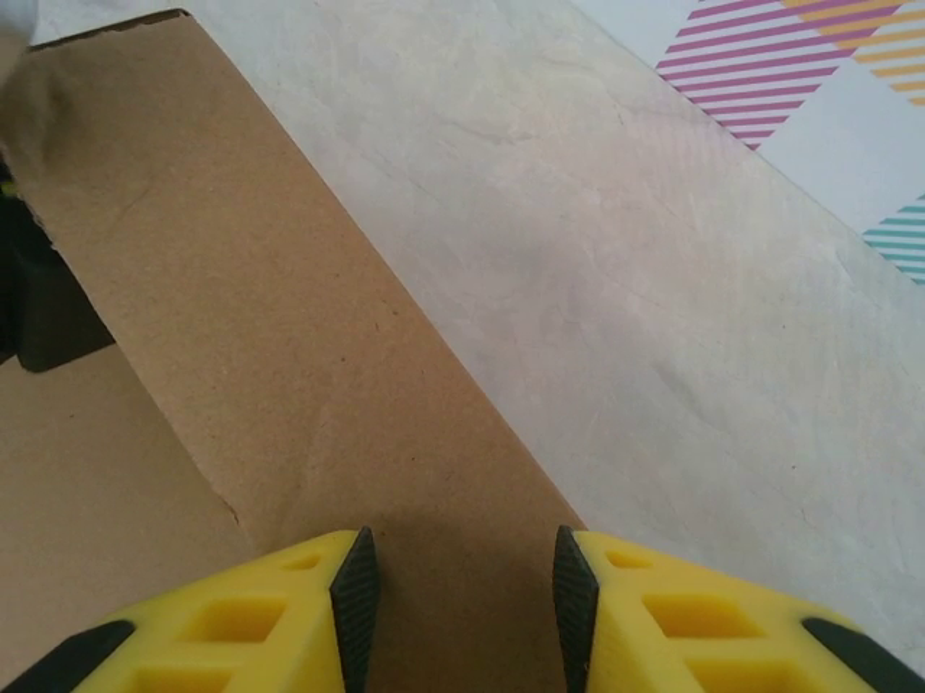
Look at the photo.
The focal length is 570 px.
In the left-right direction, how far is the plain brown cardboard paper box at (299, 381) from the fingers? -> It's 1.2 in to the left.
Along the approach vector, what's the offset from the TCP to the plain brown cardboard paper box? -> Around 1.0 in forward.
In the gripper frame, how far must I translate up or down so I'm aligned with the plain brown cardboard paper box? -> Should be 0.8 in up.
